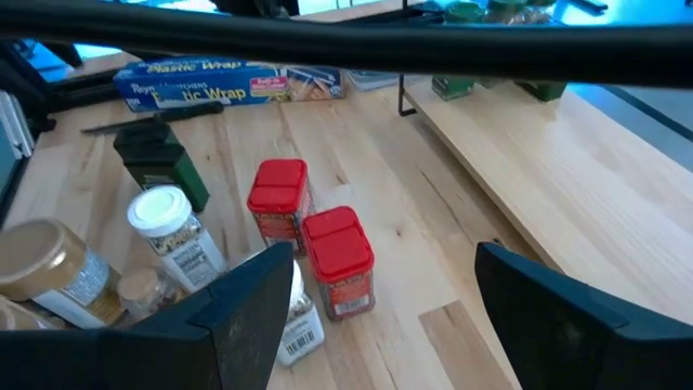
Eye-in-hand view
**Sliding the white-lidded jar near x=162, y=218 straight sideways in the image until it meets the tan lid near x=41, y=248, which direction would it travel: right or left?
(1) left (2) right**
(1) left

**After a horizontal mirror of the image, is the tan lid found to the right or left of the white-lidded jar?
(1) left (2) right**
(2) right

